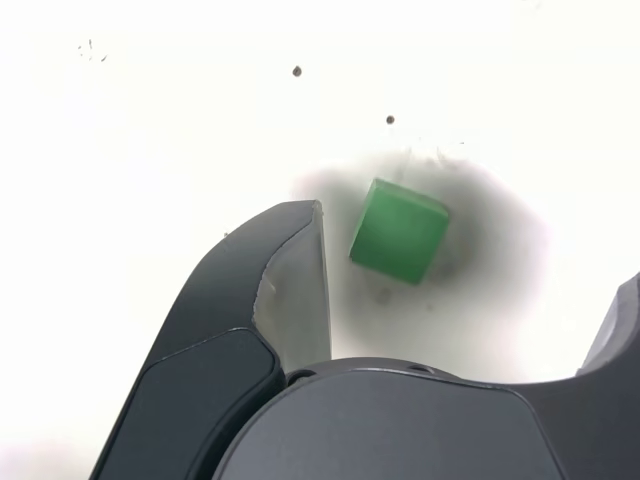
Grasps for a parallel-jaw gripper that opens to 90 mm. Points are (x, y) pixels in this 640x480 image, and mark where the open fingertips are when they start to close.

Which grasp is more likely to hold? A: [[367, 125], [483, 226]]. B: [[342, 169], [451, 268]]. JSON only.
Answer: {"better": "B", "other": "slips"}

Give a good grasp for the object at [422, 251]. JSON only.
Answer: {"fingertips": [[343, 206], [445, 244]]}

